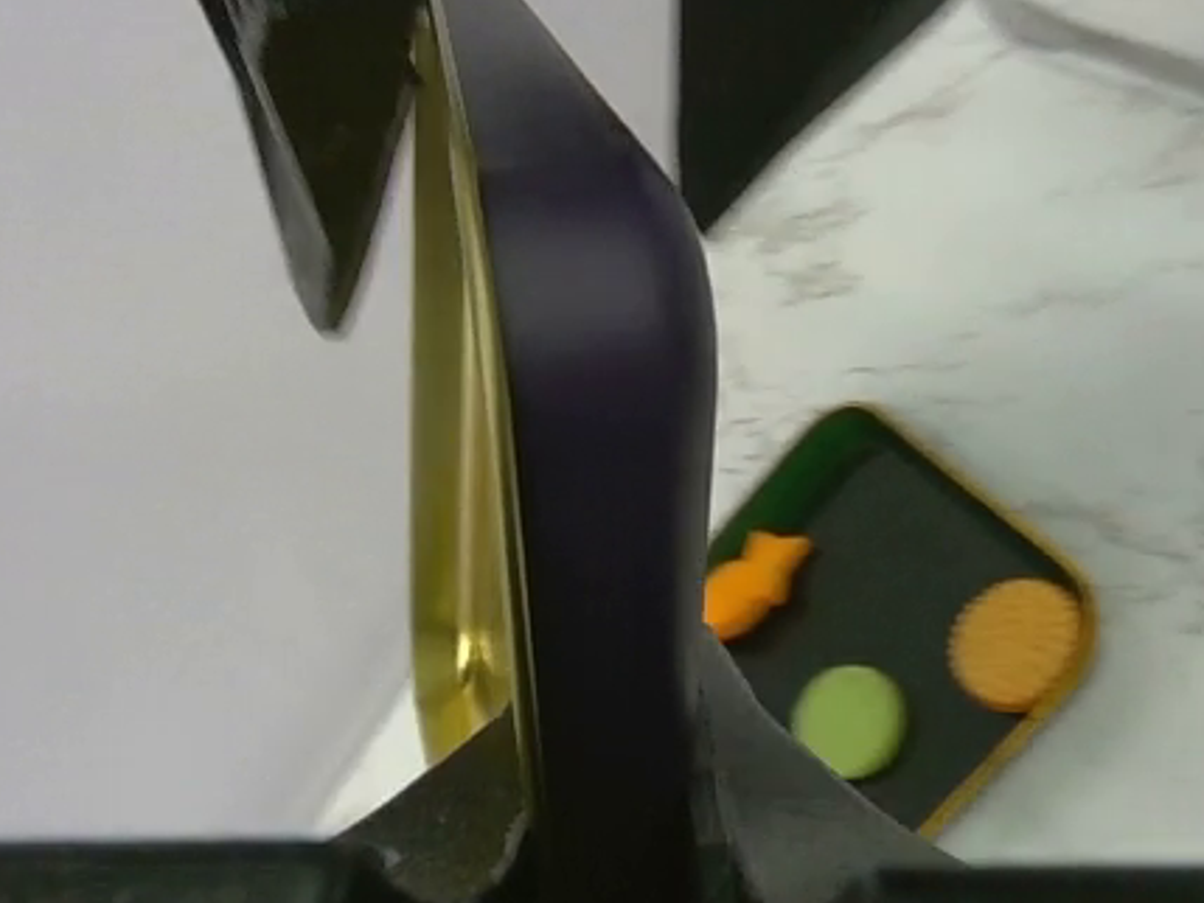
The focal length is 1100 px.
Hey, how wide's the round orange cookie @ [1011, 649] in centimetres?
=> 4.8 centimeters
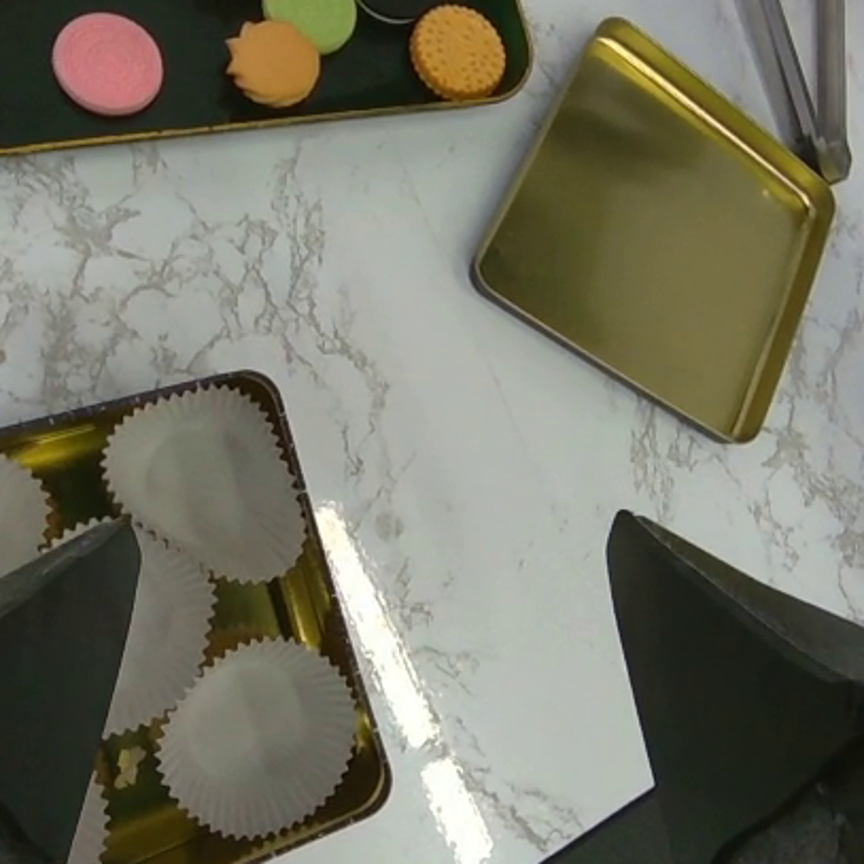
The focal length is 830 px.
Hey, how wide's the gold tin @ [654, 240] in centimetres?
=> 17.4 centimeters
